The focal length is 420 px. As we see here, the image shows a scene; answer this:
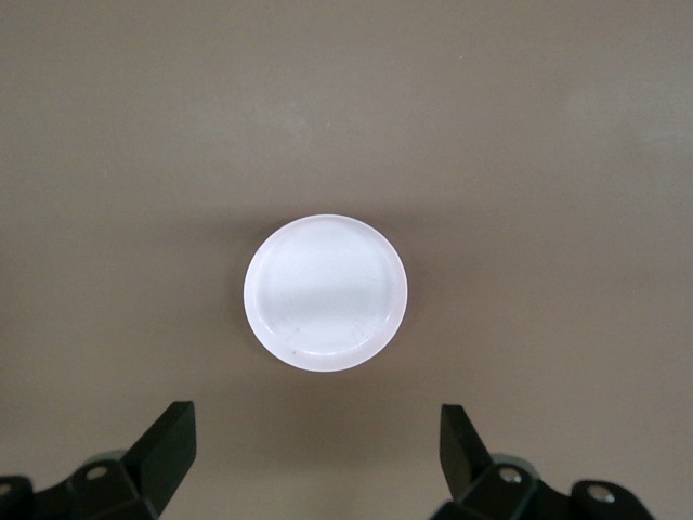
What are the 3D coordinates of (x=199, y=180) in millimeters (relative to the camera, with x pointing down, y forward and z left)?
(-88, 452, 161)

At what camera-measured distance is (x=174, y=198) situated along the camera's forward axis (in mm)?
453

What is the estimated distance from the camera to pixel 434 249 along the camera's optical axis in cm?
49.5

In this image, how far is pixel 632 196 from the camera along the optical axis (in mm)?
507

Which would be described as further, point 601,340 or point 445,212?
point 601,340

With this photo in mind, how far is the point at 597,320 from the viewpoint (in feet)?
1.76

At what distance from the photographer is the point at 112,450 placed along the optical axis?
504 millimetres

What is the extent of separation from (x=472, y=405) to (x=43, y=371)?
20.45 inches

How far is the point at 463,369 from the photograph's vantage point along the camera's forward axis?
20.94 inches

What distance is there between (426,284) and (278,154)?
22.7 centimetres

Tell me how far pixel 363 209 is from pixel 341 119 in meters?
0.10

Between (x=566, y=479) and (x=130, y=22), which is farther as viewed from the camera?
(x=566, y=479)

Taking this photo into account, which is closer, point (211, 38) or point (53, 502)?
point (53, 502)

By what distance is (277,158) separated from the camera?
45.6 cm

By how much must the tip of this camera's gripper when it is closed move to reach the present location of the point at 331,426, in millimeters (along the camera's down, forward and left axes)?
(149, 366, 11)

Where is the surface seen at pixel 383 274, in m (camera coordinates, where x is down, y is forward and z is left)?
(0.015, 0.490, -0.040)

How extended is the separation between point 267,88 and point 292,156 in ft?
0.24

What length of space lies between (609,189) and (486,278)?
18.3cm

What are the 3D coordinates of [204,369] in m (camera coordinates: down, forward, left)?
(0.129, 0.497, 0.172)

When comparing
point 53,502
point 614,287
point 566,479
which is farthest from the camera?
point 566,479

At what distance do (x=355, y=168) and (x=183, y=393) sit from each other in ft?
1.10

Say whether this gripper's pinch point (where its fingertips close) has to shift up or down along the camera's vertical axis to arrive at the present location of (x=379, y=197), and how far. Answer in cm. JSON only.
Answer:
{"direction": "up", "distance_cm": 13.2}

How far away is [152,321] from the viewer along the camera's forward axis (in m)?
0.48

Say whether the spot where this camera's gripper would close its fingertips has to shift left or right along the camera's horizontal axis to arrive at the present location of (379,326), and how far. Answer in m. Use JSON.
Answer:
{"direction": "right", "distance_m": 0.047}

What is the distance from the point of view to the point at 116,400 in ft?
1.62

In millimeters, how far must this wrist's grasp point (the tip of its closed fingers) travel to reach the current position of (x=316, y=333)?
336

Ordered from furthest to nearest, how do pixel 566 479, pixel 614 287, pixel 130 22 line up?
1. pixel 566 479
2. pixel 614 287
3. pixel 130 22
